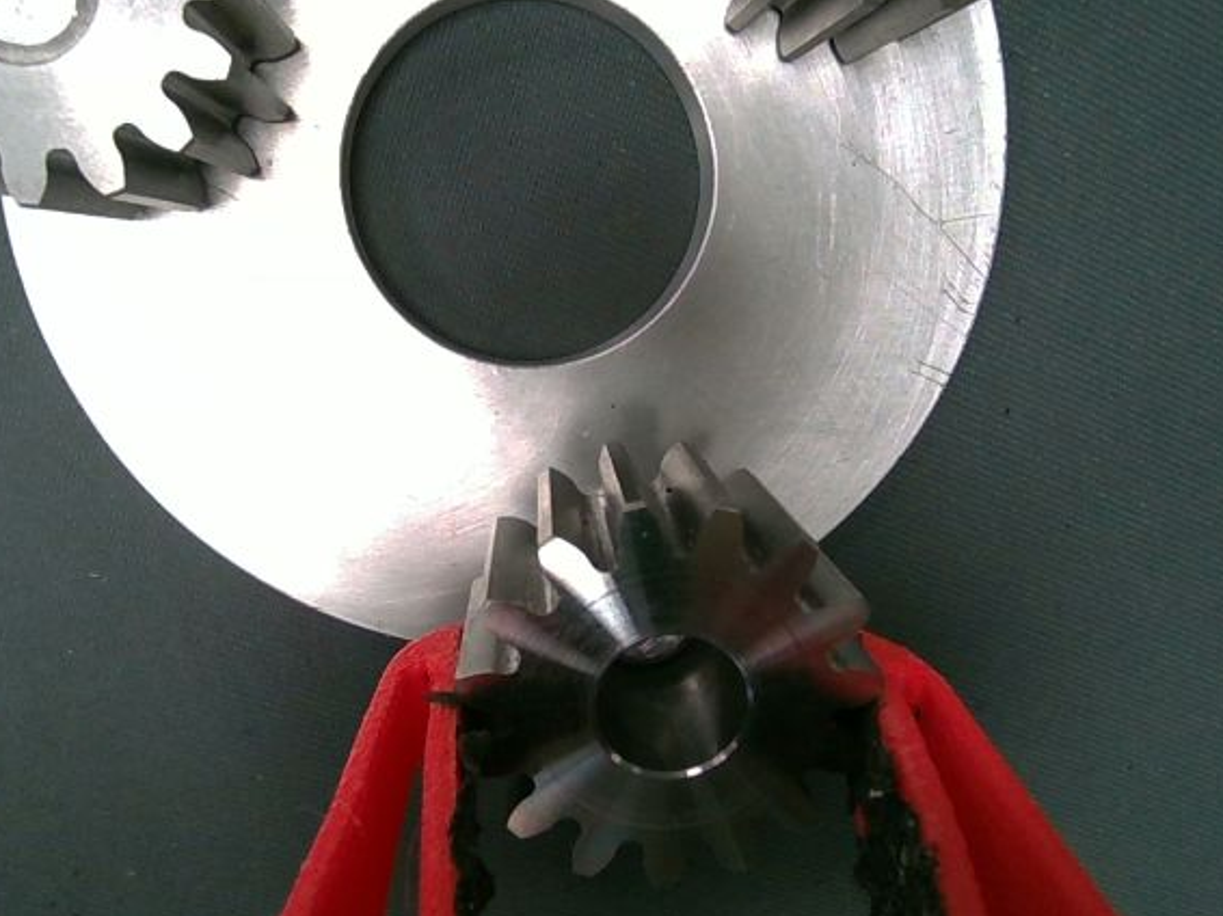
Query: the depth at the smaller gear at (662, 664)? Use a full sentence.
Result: Seen from the camera, the smaller gear at (662, 664) lies at a depth of 8.4 cm.
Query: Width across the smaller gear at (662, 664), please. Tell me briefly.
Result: The smaller gear at (662, 664) is approximately 4.6 cm in width.
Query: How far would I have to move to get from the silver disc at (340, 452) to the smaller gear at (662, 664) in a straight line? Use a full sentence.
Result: The distance from the silver disc at (340, 452) to the smaller gear at (662, 664) is 6.1 cm.
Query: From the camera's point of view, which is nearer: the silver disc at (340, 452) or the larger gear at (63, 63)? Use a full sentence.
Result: When the silver disc at (340, 452) and the larger gear at (63, 63) are compared by distance to the camera, the closer is the larger gear.
